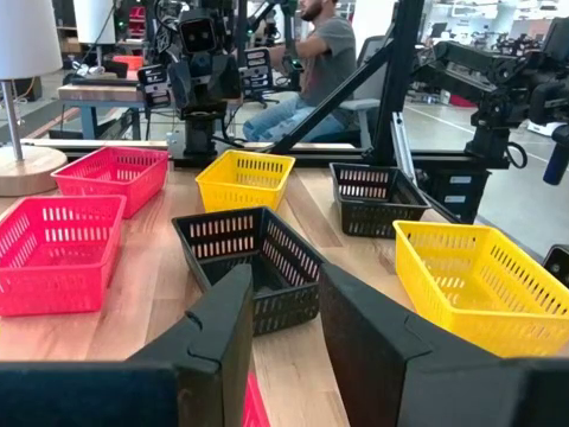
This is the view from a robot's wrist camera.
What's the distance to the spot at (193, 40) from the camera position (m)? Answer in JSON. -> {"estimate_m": 0.501}
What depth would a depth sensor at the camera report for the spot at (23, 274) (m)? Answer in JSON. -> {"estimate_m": 0.304}
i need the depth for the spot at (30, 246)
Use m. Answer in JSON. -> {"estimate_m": 0.412}
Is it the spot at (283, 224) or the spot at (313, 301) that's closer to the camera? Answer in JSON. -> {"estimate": "spot at (313, 301)"}
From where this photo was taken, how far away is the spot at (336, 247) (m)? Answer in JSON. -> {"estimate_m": 0.499}
